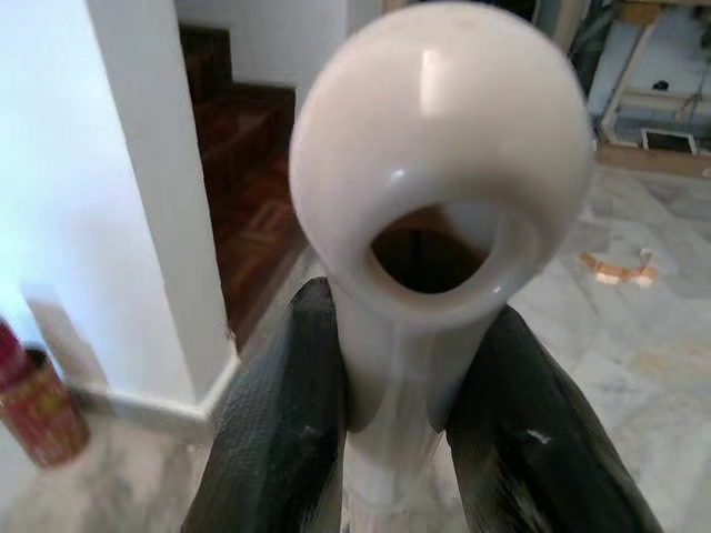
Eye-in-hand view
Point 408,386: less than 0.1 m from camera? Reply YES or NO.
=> YES.
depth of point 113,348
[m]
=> 0.792 m.
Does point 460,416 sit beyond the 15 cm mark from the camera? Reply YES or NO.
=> NO.
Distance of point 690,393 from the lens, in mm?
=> 1046 mm.
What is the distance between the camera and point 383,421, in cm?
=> 7.5 cm.
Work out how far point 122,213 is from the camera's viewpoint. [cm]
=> 60.6 cm.
